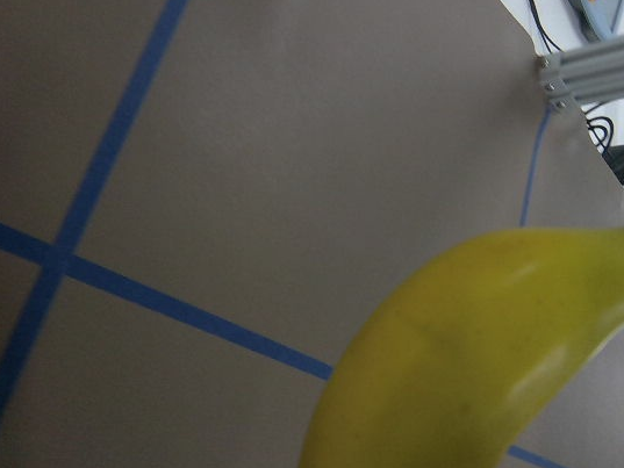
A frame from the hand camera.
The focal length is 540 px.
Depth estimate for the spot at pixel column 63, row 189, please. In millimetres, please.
About 250 mm.
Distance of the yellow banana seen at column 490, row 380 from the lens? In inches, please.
About 5.2 in.
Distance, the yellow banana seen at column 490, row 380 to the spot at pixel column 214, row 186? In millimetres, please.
About 207 mm.
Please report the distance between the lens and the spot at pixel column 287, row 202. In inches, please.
About 13.3 in.
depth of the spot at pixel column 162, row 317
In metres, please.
About 0.281 m.
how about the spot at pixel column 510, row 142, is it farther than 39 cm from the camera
Yes.
